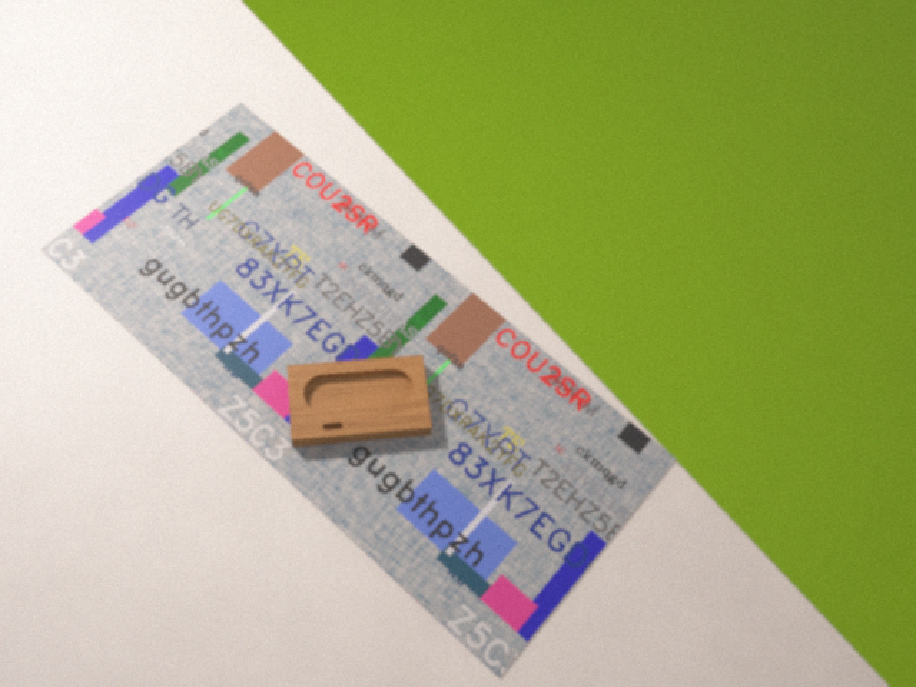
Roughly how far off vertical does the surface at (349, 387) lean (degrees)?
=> 90
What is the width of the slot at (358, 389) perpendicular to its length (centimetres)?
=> 3
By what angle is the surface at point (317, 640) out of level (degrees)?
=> 0
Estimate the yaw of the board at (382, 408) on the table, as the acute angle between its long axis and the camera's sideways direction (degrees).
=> 7
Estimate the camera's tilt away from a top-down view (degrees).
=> 26
